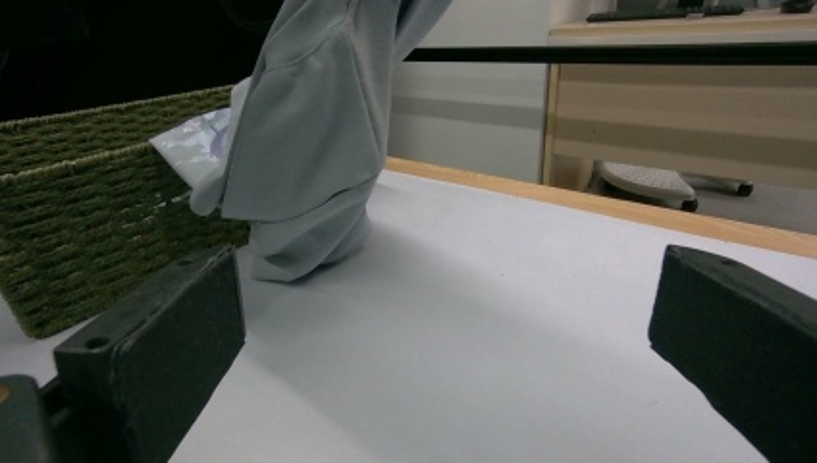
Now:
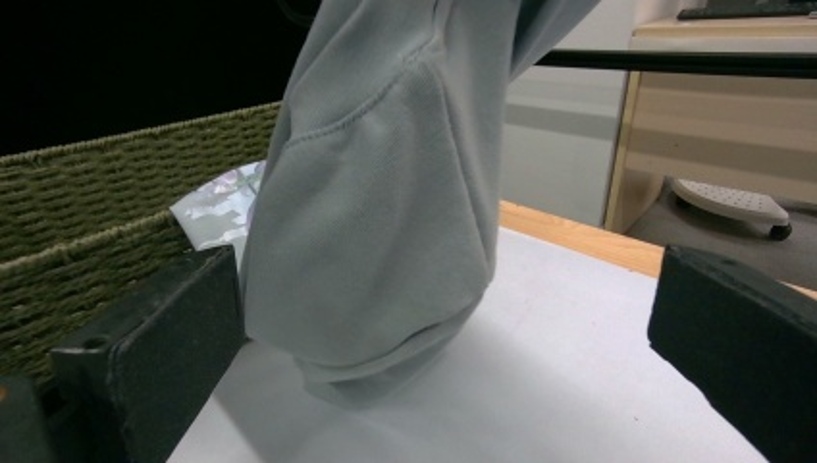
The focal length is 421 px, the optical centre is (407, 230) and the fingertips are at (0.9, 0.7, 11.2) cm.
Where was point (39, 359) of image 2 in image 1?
[50, 251]
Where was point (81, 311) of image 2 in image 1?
[82, 216]
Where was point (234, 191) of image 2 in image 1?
[198, 131]
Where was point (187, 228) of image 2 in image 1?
[164, 153]
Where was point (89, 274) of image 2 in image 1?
[88, 186]
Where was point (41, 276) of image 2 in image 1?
[53, 184]
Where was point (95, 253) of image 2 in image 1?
[92, 170]
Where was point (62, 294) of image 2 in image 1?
[68, 199]
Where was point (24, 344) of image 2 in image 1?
[39, 236]
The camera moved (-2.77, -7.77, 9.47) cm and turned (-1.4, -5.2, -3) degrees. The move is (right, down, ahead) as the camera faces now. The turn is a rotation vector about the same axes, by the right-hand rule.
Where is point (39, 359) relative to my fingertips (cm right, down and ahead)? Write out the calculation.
Match in image 1: (50, 251)
Lens distortion: small
Corrected for the turn = (50, 251) rotated by (1.4, 5.2, 3) degrees = (111, 223)
Disparity in y = 223 − 359 = -136 px
Pixels from centre = 223 − 230 = -7 px
Depth = (focal length × move down − pixels from centre × move ahead) / disparity = (421 × (-7.77) − (-7) × 9.47) / (-136) = (-3271.17 − (-66.29)) / (-136) = -3204.88 / (-136) = 23.6 cm
Right of the camera ≈ -20.9 cm
Down from the camera ≈ 7.3 cm
Offset = (right, down, depth) − fingertips = (-20.9, 7.3, 23.6) − (0.9, 0.7, 11.2) = (-21.8, 6.6, 12.4) cm
Is that point where the fingertips would close? no
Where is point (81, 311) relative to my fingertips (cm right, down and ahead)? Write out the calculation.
Match in image 1: (82, 216)
Lens distortion: small
Corrected for the turn = (82, 216) rotated by (1.4, 5.2, 3) degrees = (140, 192)
Disparity in y = 192 − 311 = -119 px
Pixels from centre = 192 − 230 = -38 px
Depth = (focal length × move down − pixels from centre × move ahead) / disparity = (421 × (-7.77) − (-38) × 9.47) / (-119) = (-3271.17 − (-359.86)) / (-119) = -2911.31 / (-119) = 24.5 cm
Right of the camera ≈ -19.2 cm
Down from the camera ≈ 4.8 cm
Offset = (right, down, depth) − fingertips = (-19.2, 4.8, 24.5) − (0.9, 0.7, 11.2) = (-20.1, 4.1, 13.3) cm
Is that point where the fingertips would close? no
